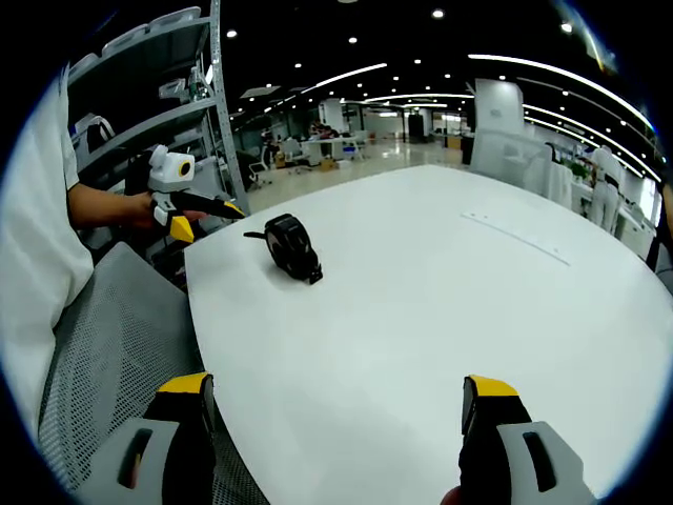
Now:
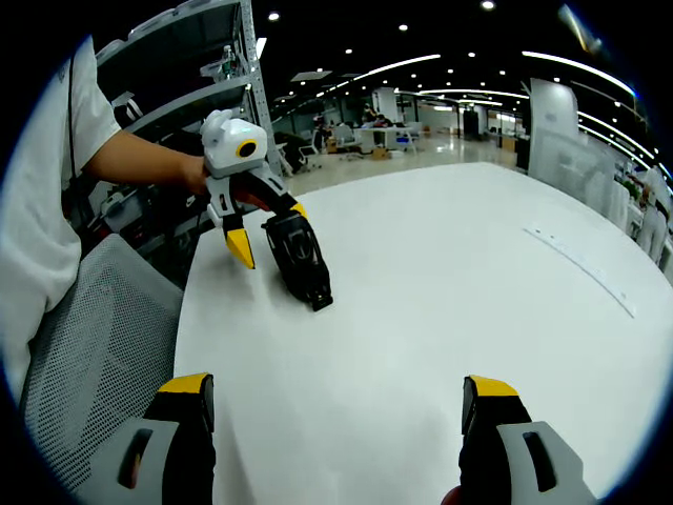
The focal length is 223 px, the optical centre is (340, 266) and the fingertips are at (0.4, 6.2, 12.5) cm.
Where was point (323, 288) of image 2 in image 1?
[315, 267]
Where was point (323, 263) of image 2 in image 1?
[312, 250]
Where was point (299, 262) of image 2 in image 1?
[297, 248]
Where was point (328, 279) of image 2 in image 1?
[318, 261]
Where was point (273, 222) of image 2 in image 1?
[273, 223]
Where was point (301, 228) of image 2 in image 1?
[296, 225]
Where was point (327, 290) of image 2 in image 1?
[318, 268]
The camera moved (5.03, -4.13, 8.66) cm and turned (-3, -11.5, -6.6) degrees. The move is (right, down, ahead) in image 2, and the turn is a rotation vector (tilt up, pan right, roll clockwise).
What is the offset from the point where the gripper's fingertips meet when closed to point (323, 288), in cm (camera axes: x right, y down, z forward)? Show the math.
Same point in image 1: (315, 267)
Lens distortion: small
Without the rotation = (315, 267) rotated by (3, 11.5, 6.6) degrees = (361, 255)
Parallax in x = 361 - 323 = 38 px
Pixels from centre = 361 - 340 = 21 px
Depth = (focal length × move right - pixels from centre × move ahead) / parallax = (223 × 5.03 - 21 × 8.66) / 38 = (1121.69 - 181.86) / 38 = 939.83 / 38 = 24.7 cm
Right of the camera = (x - centre x) × depth / focal length = (323 - 340) × 24.7 / 223 = -1.9 cm
Down from the camera = (y - centre y) × depth / focal length = (288 - 266) × 24.7 / 223 = 2.4 cm
From the fingertips = (right, down, depth) - fingertips = (-1.9, 2.4, 24.7) - (0.4, 6.2, 12.5) = (-2.3, -3.8, 12.2) cm
Between the fingers? no
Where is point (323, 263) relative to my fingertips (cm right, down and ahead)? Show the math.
Same point in image 1: (312, 250)
Lens distortion: small
Without the rotation = (312, 250) rotated by (3, 11.5, 6.6) degrees = (360, 238)
Parallax in x = 360 - 323 = 37 px
Pixels from centre = 360 - 340 = 20 px
Depth = (focal length × move right - pixels from centre × move ahead) / parallax = (223 × 5.03 - 20 × 8.66) / 37 = (1121.69 - 173.2) / 37 = 948.49 / 37 = 25.6 cm
Right of the camera = (x - centre x) × depth / focal length = (323 - 340) × 25.6 / 223 = -2.0 cm
Down from the camera = (y - centre y) × depth / focal length = (263 - 266) × 25.6 / 223 = -0.3 cm
From the fingertips = (right, down, depth) - fingertips = (-2.0, -0.3, 25.6) - (0.4, 6.2, 12.5) = (-2.4, -6.5, 13.1) cm
Between the fingers? no
